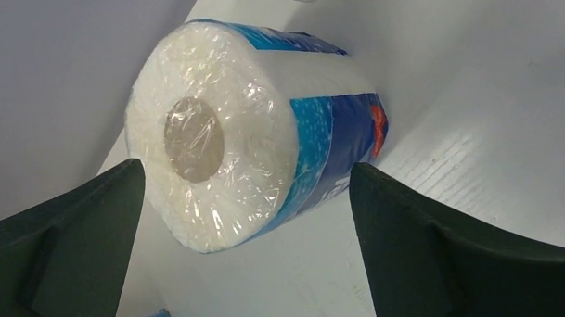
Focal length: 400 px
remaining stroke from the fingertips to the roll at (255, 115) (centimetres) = 2.4
